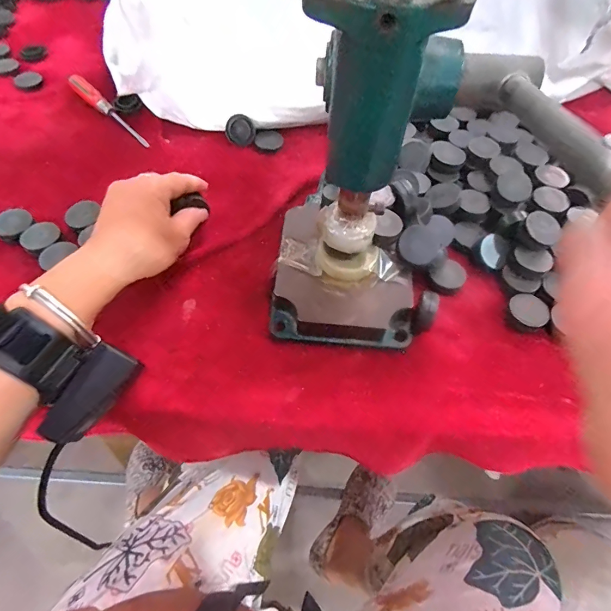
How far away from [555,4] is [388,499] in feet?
2.656

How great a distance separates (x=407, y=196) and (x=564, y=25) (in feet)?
1.249

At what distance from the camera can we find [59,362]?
0.848ft

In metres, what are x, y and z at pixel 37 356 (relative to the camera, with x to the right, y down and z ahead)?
(-0.169, 0.032, 0.246)

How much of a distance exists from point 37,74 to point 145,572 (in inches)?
23.61

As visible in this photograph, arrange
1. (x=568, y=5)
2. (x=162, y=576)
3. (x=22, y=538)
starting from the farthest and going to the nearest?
(x=22, y=538) > (x=568, y=5) > (x=162, y=576)

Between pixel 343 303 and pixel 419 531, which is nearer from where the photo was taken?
pixel 343 303

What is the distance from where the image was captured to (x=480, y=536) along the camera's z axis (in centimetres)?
39.1

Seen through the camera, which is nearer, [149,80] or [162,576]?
[162,576]

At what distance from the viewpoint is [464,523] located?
0.420 metres

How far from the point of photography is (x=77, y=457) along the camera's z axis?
980 mm

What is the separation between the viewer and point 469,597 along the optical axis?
1.172 ft

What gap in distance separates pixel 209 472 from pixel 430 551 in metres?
0.253

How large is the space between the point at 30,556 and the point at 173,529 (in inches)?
32.24

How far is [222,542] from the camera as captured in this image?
392 mm

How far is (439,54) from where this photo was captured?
8.05 inches

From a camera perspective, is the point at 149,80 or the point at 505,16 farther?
the point at 505,16

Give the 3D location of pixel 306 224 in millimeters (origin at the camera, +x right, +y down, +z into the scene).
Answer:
(1, -72, 342)

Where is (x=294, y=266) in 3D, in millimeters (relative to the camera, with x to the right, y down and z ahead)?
(-9, -32, 323)

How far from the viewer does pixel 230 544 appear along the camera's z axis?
15.55 inches

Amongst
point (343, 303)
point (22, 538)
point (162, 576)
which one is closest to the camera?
point (343, 303)

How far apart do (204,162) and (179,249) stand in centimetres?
17.1

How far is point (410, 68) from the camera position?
18.9 cm
